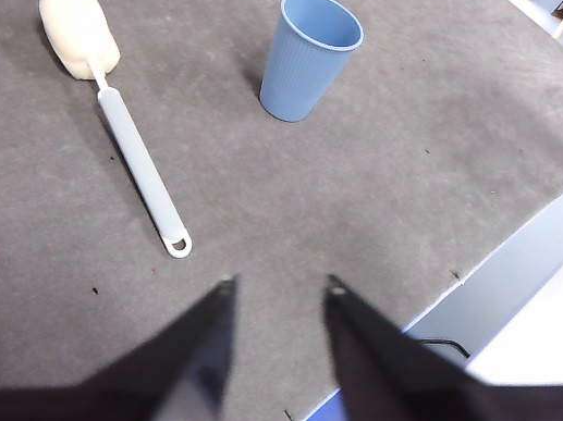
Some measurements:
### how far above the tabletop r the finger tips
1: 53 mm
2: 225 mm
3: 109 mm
2

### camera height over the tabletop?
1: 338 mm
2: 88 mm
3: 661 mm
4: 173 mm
1

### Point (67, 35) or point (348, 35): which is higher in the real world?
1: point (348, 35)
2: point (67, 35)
1

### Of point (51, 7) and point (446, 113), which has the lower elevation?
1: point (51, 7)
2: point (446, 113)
2

